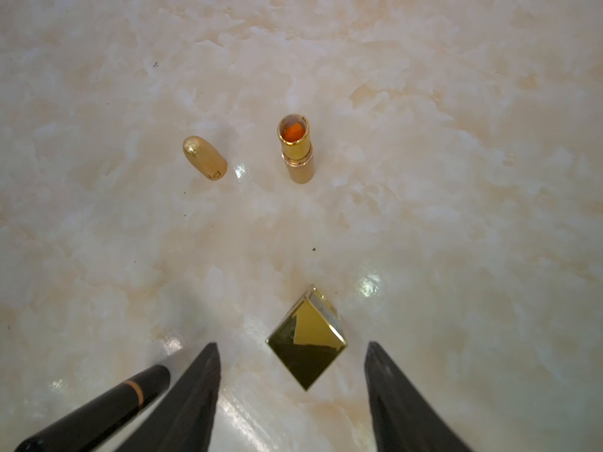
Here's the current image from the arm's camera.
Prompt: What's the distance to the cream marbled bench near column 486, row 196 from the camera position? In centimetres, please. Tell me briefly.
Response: 17.1 cm from the camera.

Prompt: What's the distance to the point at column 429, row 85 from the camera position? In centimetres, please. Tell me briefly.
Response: 18.6 cm from the camera.

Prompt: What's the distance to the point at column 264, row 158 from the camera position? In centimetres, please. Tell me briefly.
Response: 18.8 cm from the camera.

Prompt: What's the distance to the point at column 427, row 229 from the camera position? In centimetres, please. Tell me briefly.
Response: 17.1 cm from the camera.

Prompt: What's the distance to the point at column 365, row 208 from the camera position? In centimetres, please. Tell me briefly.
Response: 17.6 cm from the camera.

